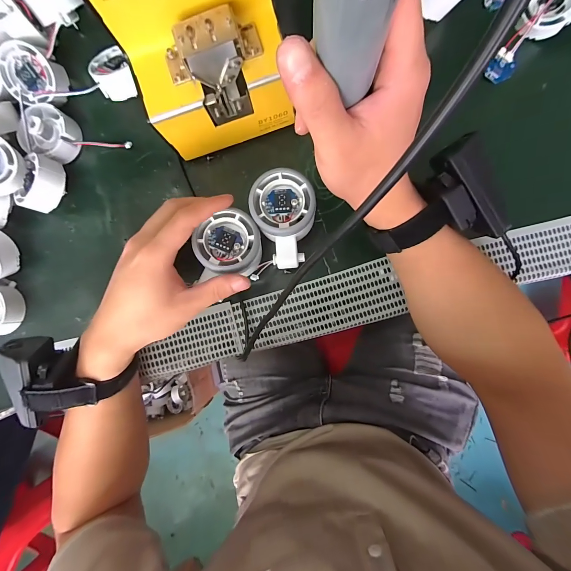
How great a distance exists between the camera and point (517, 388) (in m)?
0.246

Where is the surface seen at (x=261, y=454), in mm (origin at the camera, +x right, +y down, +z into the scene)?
(-36, 254, 436)

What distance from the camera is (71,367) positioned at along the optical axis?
0.242 m

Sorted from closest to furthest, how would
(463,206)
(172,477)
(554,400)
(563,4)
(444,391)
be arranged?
(463,206)
(554,400)
(563,4)
(444,391)
(172,477)

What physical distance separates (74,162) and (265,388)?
1.284 feet

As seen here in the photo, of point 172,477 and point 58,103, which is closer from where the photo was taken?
point 58,103

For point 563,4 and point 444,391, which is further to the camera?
point 444,391

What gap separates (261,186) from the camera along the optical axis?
25.6 centimetres

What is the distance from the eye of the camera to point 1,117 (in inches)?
11.55

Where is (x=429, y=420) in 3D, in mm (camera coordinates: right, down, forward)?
(219, 205, 443)

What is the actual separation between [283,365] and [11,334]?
0.350 meters

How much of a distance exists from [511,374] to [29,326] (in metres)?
0.483

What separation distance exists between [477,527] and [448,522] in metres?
0.020

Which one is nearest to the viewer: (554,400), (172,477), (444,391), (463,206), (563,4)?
(463,206)

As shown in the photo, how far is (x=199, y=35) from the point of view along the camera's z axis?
208 millimetres

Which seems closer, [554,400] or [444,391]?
[554,400]

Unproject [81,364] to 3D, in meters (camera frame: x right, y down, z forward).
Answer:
(-0.168, 0.065, 0.239)

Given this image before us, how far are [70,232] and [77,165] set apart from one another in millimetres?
74

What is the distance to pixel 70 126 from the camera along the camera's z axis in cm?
30.8

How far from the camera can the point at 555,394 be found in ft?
0.768

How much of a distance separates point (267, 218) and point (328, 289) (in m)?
0.096

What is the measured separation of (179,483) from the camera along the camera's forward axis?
1030mm

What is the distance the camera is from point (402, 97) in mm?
153
